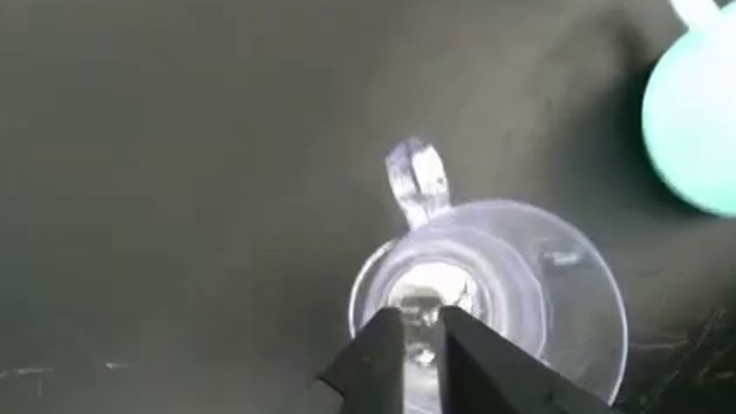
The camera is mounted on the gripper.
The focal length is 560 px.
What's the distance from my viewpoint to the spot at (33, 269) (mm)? 212
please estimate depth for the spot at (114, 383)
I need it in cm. 21.0
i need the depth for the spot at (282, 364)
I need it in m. 0.217
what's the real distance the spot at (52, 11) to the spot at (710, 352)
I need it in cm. 31.0
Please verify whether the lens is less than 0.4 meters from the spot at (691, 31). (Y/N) Y
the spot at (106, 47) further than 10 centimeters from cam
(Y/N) Y
